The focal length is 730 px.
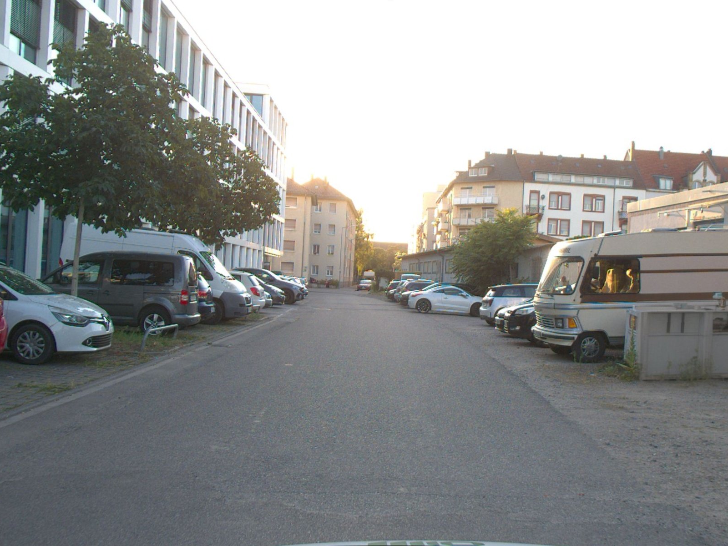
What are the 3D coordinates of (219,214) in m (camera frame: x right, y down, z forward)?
(-4.43, -1.73, 22.77)

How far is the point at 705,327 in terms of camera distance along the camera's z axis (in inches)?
476

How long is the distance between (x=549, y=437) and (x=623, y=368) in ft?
21.9

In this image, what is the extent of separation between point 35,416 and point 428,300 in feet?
92.4

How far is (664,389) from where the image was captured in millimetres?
11346

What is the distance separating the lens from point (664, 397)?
34.6ft

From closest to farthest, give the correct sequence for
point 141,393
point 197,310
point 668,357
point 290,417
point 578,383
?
point 290,417
point 141,393
point 578,383
point 668,357
point 197,310

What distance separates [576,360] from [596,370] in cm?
154

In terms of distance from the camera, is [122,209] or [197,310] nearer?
[122,209]

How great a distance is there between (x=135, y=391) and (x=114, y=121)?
5.60 metres

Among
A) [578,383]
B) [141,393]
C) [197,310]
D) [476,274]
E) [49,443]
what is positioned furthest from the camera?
[476,274]

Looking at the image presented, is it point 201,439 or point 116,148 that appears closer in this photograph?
point 201,439

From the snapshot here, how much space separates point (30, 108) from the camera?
12582 millimetres

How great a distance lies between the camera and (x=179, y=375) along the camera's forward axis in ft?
37.4

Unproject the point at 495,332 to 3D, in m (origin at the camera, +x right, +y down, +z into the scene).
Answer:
(4.11, 1.77, 22.79)

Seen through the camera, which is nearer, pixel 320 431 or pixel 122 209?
pixel 320 431

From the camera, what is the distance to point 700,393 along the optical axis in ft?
35.9

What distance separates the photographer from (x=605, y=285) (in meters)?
16.6

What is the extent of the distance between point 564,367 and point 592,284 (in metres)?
1.93

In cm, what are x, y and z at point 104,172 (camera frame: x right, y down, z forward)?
(-509, -188, 1458)

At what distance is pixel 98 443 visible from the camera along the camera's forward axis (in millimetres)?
6742

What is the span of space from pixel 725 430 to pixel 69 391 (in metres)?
7.88

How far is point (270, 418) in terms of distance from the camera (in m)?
8.06
